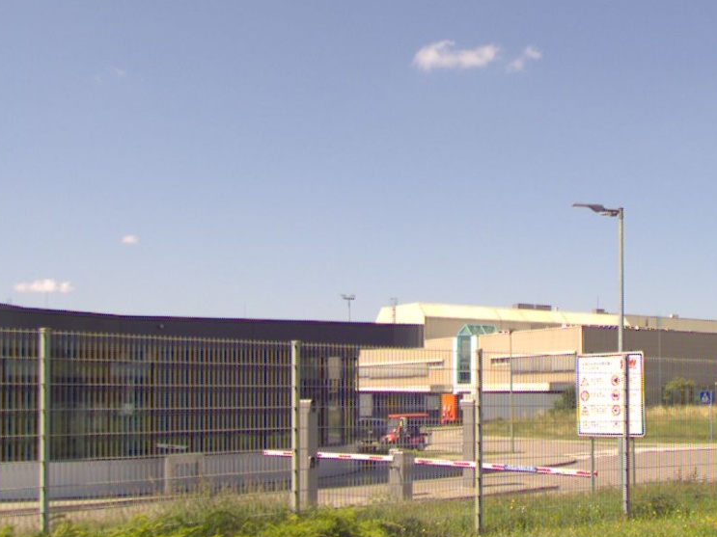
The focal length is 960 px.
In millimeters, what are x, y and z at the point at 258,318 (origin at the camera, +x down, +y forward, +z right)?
(1389, 27011, -2765)

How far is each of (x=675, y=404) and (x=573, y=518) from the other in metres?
2.34

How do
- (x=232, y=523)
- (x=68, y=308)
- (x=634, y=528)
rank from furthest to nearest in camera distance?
(x=68, y=308) → (x=634, y=528) → (x=232, y=523)

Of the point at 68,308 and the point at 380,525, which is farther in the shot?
the point at 68,308

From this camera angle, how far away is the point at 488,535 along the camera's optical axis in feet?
33.3

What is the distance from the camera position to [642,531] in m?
10.1

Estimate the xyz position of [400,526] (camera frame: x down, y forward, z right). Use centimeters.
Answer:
(267, 1010, 46)

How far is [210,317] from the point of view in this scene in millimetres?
25972

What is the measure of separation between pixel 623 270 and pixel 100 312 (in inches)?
493

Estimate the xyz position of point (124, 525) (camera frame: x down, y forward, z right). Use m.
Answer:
(2.09, 8.04, -1.95)

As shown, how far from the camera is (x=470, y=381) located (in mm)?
10661

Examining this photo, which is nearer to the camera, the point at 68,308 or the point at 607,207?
the point at 607,207

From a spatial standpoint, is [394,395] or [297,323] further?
[297,323]

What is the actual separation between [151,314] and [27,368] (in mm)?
17131

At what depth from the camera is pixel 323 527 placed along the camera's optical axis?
8635mm

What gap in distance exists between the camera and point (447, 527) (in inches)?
414

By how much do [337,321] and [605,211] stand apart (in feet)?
36.7

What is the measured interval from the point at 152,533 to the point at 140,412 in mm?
1017

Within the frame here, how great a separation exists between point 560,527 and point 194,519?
3933 millimetres

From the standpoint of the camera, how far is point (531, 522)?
36.1ft

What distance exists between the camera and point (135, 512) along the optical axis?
8489mm

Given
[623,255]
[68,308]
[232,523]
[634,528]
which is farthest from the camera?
[68,308]

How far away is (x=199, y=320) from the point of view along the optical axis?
2570 centimetres
